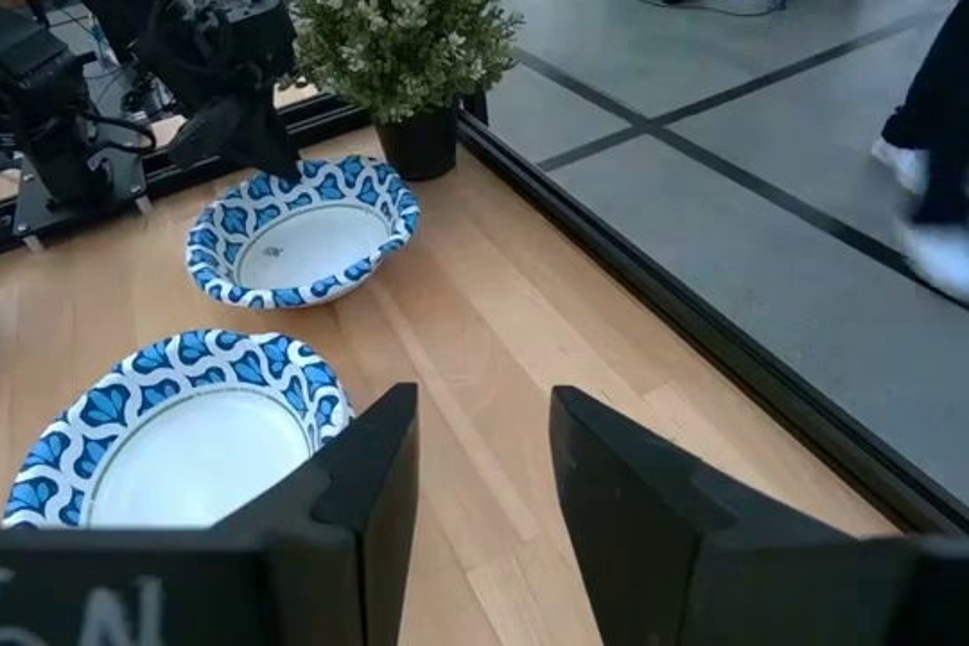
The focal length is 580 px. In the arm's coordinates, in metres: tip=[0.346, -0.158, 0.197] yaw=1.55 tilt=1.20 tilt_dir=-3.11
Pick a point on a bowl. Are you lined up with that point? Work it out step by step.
Bowl: pixel (293, 239)
Where the gripper would land if lowered vertically: below the image
Gap right in the image: about -0.150 m
Gap up in the image: about 0.362 m
Image right, in the arm's axes = (cos(yaw), sin(yaw)) = (cos(1.55), sin(1.55)) = (0.021, 1.000)
Image up, in the arm's axes = (-sin(yaw), cos(yaw)) = (-1.000, 0.021)
Move = gap right * image right + gap up * image up = -0.150 * (0.021, 1.000) + 0.362 * (-1.000, 0.021) = (-0.365, -0.142) m
Goal = tip + move = (0.346, -0.158) + (-0.365, -0.142) = (-0.019, -0.300) m
Length of the move = sqrt((-0.365)^2 + (-0.142)^2) = 0.392 m
Lined up (within 0.02 m)? 0.392 >= 0.02, so no
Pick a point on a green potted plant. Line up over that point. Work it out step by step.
Green potted plant: pixel (401, 54)
Where the gripper would land if lowered vertically: below the image
Gap right in the image: about -0.032 m
Gap up in the image: about 0.387 m
Image right, in the arm's axes = (cos(yaw), sin(yaw)) = (cos(1.55), sin(1.55)) = (0.021, 1.000)
Image up, in the arm's axes = (-sin(yaw), cos(yaw)) = (-1.000, 0.021)
Move = gap right * image right + gap up * image up = -0.032 * (0.021, 1.000) + 0.387 * (-1.000, 0.021) = (-0.388, -0.024) m
Goal = tip + move = (0.346, -0.158) + (-0.388, -0.024) = (-0.042, -0.182) m
Length of the move = sqrt((-0.388)^2 + (-0.024)^2) = 0.389 m
Lined up to begin with (within 0.02 m)? 0.389 >= 0.02, so no
